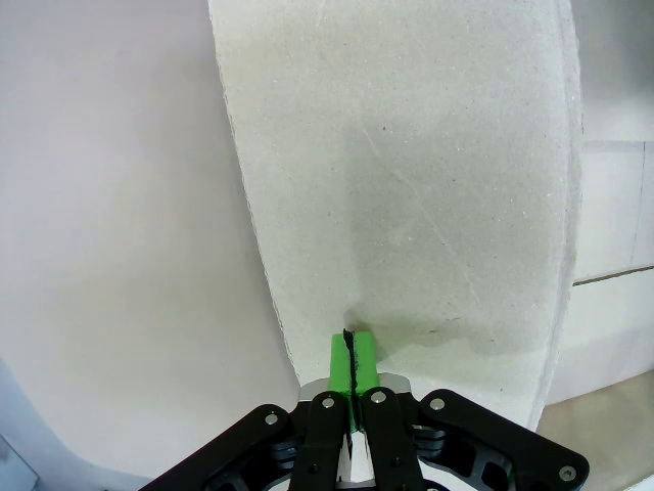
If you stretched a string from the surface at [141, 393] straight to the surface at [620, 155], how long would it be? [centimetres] 40.3 centimetres
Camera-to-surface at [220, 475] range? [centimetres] 7.8 centimetres
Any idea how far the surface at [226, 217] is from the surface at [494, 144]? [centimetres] 14.9 centimetres
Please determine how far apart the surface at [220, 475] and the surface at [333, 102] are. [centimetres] 11.6 centimetres
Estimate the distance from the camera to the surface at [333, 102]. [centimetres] 11.8 centimetres
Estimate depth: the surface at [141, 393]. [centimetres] 27.9 centimetres
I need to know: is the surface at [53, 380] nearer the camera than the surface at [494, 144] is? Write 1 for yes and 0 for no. 0
